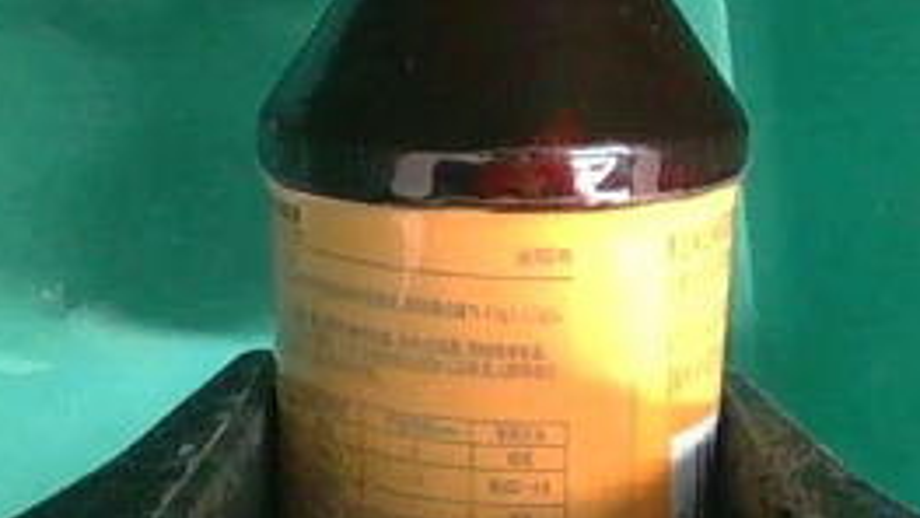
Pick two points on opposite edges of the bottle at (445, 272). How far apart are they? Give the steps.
True size ≈ 4.0 cm
Edge pixels: (279, 278), (730, 262)
Size in pixels = √((730 − 279)² + (278 − 262)²) = 451 px
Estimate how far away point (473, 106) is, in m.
0.11
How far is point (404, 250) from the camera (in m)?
0.11
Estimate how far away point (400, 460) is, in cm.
11.7
